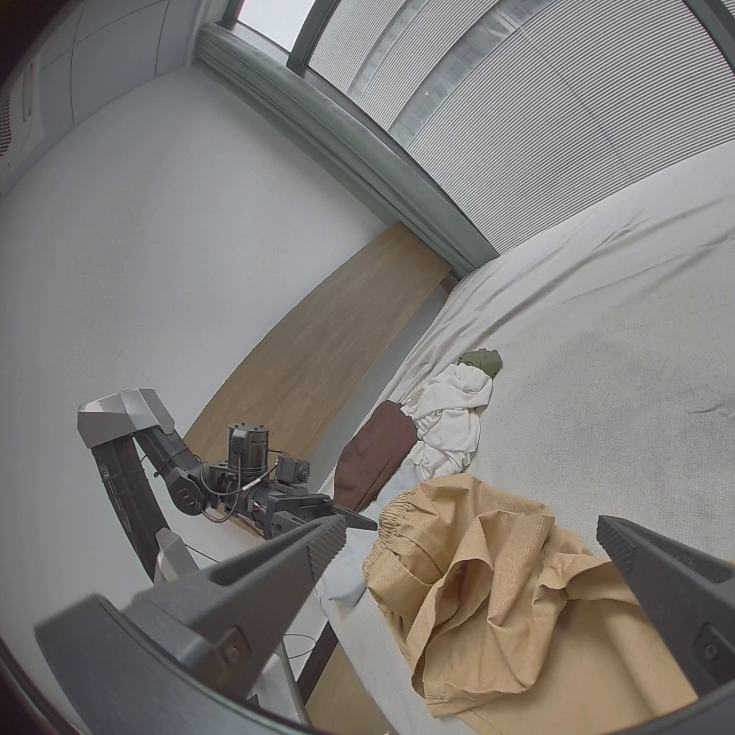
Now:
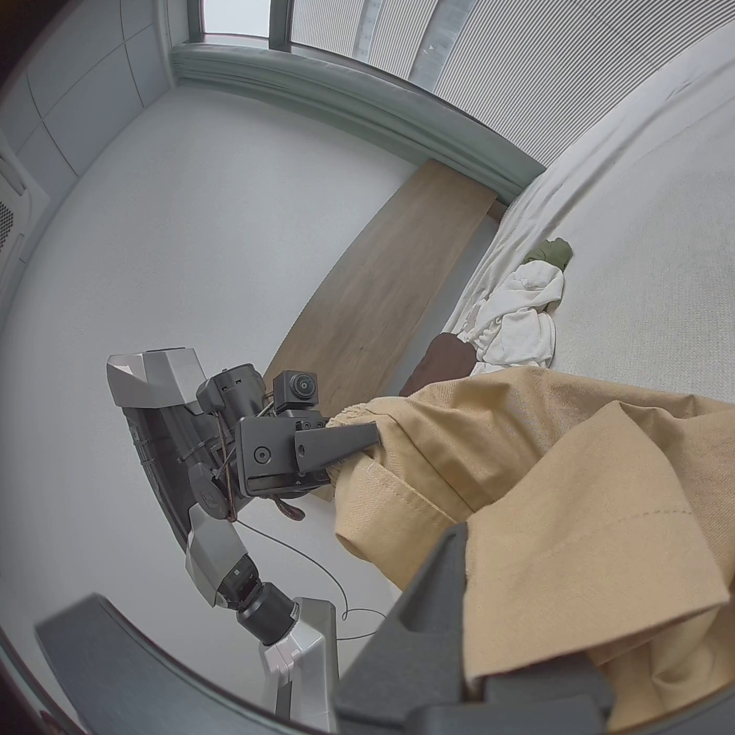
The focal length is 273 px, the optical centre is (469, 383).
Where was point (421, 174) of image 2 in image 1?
[388, 235]
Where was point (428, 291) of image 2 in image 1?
[375, 350]
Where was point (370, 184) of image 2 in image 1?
[341, 233]
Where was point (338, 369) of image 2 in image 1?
[282, 411]
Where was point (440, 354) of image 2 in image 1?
[385, 422]
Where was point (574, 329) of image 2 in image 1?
[493, 433]
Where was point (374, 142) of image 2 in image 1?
[353, 191]
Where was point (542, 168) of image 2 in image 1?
[495, 254]
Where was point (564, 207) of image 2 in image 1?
[504, 317]
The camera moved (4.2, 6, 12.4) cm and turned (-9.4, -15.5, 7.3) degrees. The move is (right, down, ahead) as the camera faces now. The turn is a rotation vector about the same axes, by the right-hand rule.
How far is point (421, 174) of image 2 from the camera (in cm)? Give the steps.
In image 1: (388, 235)
Lens distortion: too large to triangulate
Estimated depth ≈ 106.7 cm
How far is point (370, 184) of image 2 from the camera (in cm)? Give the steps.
In image 1: (341, 233)
Lens distortion: too large to triangulate
Estimated depth ≈ 105.1 cm
